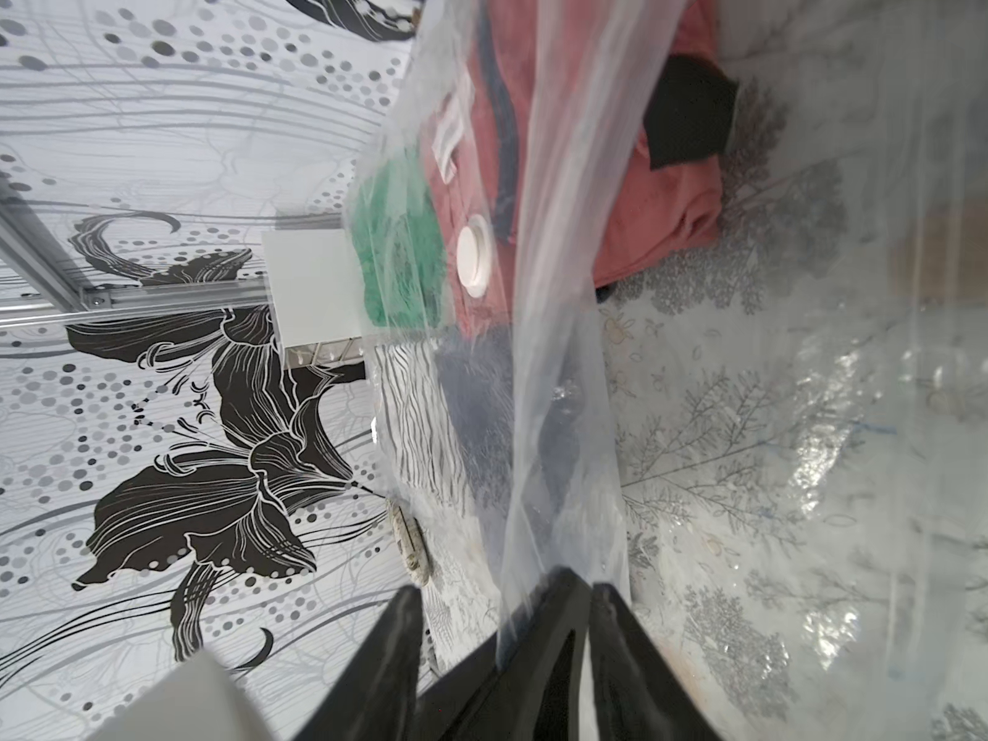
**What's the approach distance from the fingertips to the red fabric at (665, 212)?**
~4.7 inches

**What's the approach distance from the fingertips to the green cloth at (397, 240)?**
~15.6 inches

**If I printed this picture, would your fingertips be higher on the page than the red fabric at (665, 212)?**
no

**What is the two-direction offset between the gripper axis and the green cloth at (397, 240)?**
4.7 inches to the left and 0.2 inches up

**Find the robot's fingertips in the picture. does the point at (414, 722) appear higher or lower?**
lower

